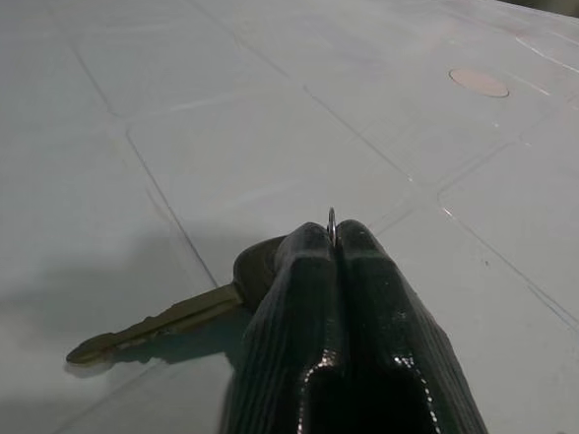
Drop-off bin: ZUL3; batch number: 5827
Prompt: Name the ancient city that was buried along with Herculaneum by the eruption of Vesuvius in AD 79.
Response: Pompeii

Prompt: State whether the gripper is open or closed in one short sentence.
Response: The gripper is closed, with its two fingers pressed together.

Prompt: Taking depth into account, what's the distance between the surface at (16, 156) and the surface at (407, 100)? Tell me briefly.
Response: roughly 213 mm

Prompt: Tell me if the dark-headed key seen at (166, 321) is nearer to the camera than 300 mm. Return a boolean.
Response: True

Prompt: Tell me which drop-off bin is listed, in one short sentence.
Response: The drop-off bin is ZUL3.

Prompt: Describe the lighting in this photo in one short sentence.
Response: The scene is dimly lit, with soft shadows on the pale surface.

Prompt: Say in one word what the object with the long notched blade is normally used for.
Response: Unlocking

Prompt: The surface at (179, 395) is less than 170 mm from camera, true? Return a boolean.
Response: True

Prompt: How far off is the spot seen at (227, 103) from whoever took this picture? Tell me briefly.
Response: Close to 215 mm.

